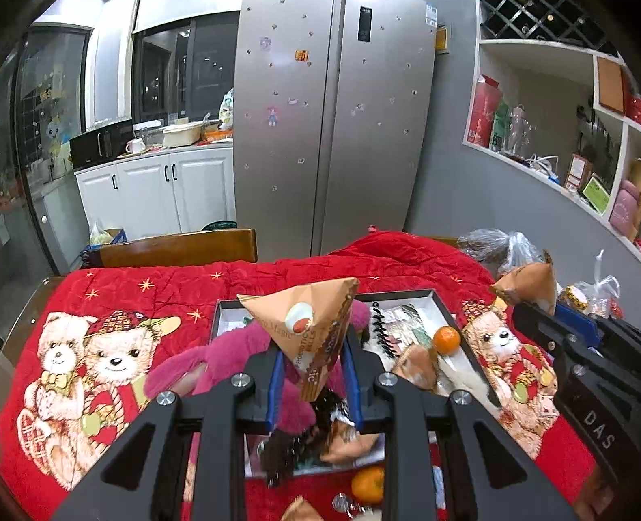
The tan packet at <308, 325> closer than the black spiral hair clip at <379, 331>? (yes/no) yes
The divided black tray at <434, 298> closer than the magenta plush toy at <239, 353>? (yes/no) no
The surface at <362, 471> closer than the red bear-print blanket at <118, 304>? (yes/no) yes
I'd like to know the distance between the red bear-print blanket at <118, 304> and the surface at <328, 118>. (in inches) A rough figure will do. about 40 in
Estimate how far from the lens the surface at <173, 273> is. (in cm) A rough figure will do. about 38 cm
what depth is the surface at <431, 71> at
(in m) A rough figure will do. about 0.84 m
